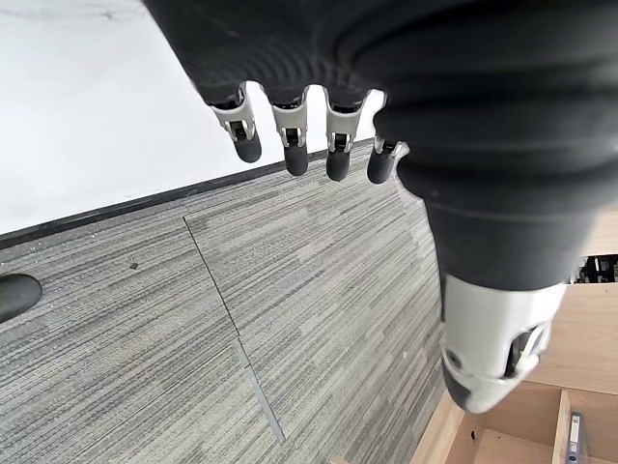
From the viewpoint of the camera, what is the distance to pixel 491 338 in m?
0.073

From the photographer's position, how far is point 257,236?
2.568 ft

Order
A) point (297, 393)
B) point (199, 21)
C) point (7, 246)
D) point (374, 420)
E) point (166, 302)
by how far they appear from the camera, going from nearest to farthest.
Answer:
point (199, 21)
point (7, 246)
point (166, 302)
point (297, 393)
point (374, 420)

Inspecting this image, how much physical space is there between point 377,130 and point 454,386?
76 millimetres

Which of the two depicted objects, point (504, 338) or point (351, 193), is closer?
point (504, 338)

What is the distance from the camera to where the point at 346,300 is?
3.311 ft

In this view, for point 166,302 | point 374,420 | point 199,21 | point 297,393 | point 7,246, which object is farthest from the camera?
point 374,420

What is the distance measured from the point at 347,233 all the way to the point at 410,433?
833 mm

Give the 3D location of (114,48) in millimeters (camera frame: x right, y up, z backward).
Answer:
(-196, 194, -292)

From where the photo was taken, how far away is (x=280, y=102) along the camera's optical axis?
0.434 feet

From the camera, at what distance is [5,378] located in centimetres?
43.8

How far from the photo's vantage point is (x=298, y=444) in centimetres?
79.4

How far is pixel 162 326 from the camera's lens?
0.599 meters

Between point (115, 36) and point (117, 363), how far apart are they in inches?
19.87

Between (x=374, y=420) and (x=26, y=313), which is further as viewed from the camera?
(x=374, y=420)

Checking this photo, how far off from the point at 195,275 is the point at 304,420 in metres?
0.490

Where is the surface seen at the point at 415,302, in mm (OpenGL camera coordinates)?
(445, -235, -1369)

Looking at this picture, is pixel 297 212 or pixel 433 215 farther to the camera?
pixel 297 212

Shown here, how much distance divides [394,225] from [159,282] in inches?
38.80

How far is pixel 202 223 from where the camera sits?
2.239 ft

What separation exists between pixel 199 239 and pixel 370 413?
80.3cm

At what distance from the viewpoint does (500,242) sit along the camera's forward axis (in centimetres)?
6.1

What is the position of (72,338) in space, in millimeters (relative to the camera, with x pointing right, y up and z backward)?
(-402, -146, -501)
